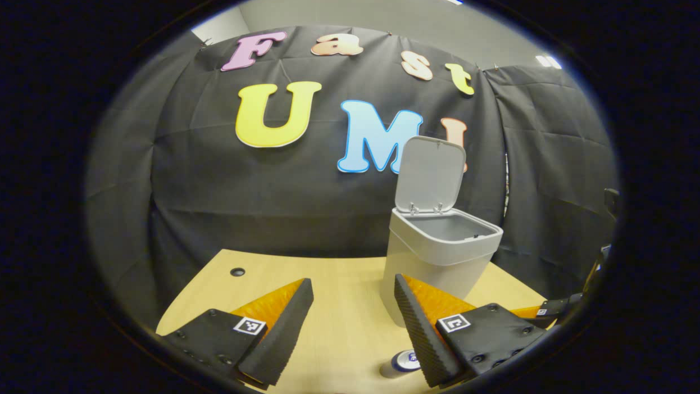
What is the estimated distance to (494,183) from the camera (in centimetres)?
76.5

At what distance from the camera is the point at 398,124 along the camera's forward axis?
63.0 cm

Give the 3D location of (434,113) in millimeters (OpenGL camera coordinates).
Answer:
(377, 423, -660)

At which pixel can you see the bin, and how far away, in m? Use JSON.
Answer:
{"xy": [442, 247], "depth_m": 0.256}

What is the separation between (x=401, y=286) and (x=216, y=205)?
74.3cm

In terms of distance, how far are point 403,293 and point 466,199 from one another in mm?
826

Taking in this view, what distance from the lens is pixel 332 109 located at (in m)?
0.595

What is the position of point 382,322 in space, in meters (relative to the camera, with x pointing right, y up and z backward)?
(0.086, -0.358, -0.345)

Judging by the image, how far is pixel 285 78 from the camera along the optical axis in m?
0.531

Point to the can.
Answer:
(400,362)

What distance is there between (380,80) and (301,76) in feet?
1.028

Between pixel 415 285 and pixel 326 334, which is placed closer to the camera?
pixel 415 285

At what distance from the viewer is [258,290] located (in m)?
0.421

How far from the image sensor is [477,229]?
1.142ft

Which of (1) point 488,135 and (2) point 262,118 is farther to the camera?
(1) point 488,135

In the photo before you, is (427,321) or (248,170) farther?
(248,170)

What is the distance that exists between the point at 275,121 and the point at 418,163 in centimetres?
52.1

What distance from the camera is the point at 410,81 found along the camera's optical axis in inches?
24.03

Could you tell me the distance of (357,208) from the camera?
0.689 m
